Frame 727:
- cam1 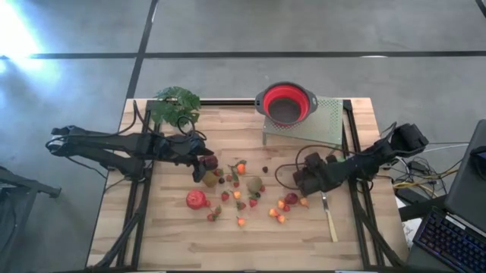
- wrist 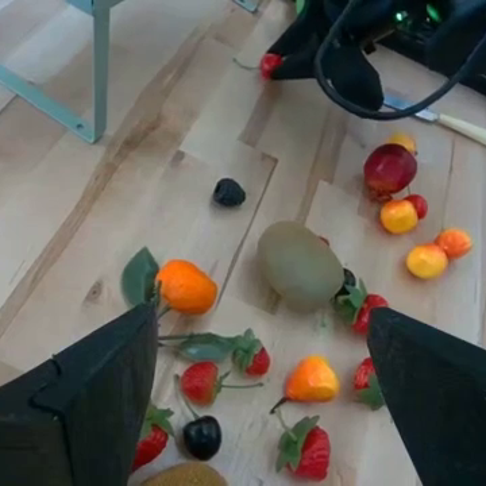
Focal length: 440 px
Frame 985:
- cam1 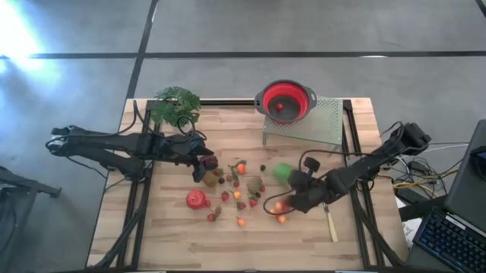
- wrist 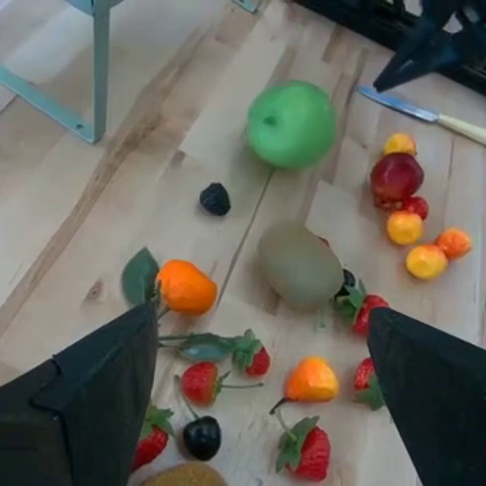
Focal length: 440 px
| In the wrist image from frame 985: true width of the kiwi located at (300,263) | 7cm. |
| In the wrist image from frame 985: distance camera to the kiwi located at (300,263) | 32cm. |
